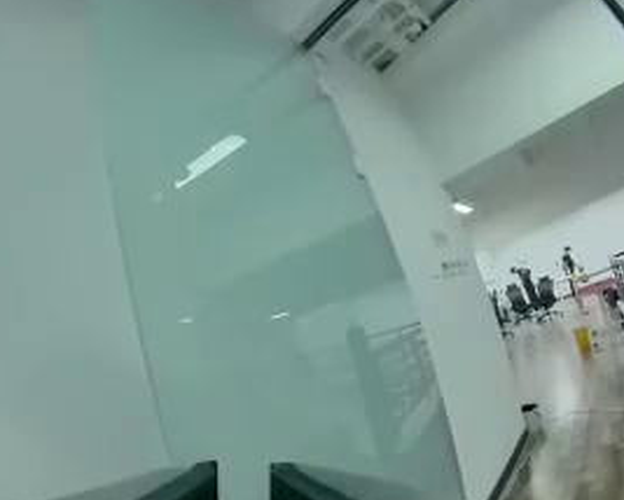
### Of the surface at 293,3 and the surface at 85,410, which lies nearer to the camera?
In this photo, of the surface at 293,3 and the surface at 85,410, the one closer to the camera is the surface at 85,410.

### Of the surface at 300,206 and the surface at 396,45, which lies nearer to the camera?
In this photo, of the surface at 300,206 and the surface at 396,45, the one closer to the camera is the surface at 300,206.

### Of the surface at 459,323 and the surface at 459,47, which lies nearer to the camera?
In this photo, of the surface at 459,323 and the surface at 459,47, the one closer to the camera is the surface at 459,323.

### How far does the surface at 393,125 lie from the point of view of this shot (meters)?
The distance from the camera to the surface at 393,125 is 2.52 m.

